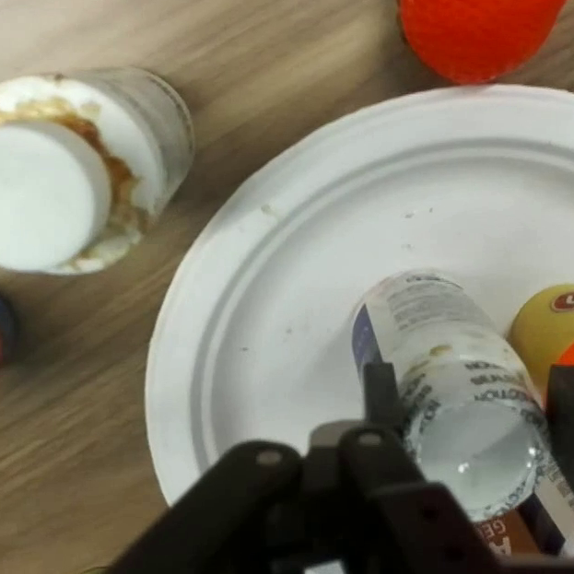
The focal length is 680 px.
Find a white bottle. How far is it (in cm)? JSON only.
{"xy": [73, 143], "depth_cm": 12.3}
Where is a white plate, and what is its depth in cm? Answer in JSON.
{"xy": [510, 187], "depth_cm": 22.5}
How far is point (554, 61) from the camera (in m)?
0.21
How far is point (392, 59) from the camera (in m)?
0.21
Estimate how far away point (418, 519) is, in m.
0.10
